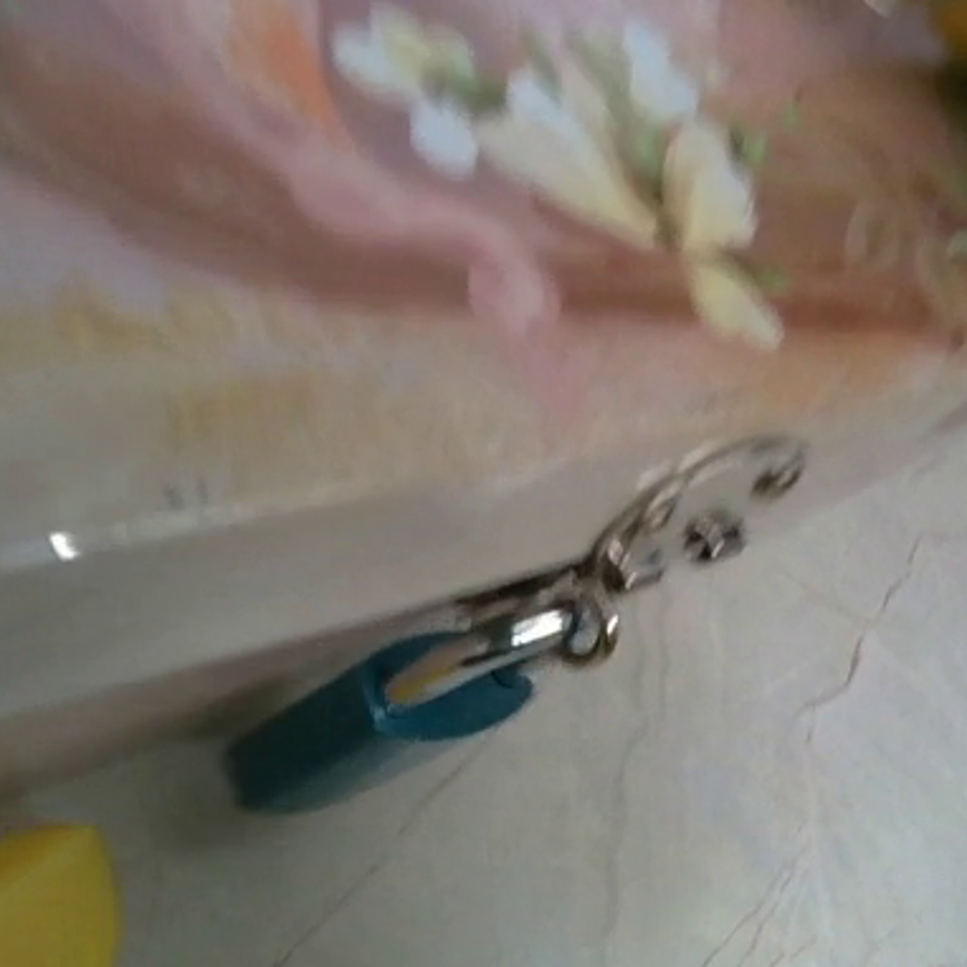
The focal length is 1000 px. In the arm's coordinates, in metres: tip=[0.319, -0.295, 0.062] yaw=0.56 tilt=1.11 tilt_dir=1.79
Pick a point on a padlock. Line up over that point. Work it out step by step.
Padlock: pixel (355, 717)
Going straight down, the gripper lands at: (365, 938)
Error right in the image ≈ -0.019 m
Error up in the image ≈ 0.015 m
Image right, in the arm's axes = (cos(yaw), sin(yaw)) = (cos(0.56), sin(0.56)) = (0.847, 0.531)
Image up, in the arm's axes = (-sin(yaw), cos(yaw)) = (-0.531, 0.847)
Move = error right × image right + error up × image up = -0.019 × (0.847, 0.531) + 0.015 × (-0.531, 0.847) = (-0.024, 0.003) m
Target = tip + move = (0.319, -0.295) + (-0.024, 0.003) = (0.295, -0.292) m
Length of the move = √((-0.024)² + 0.003²) = 0.024 m
Lined up before the move (within 0.02 m)? 0.024 ≥ 0.02, so no
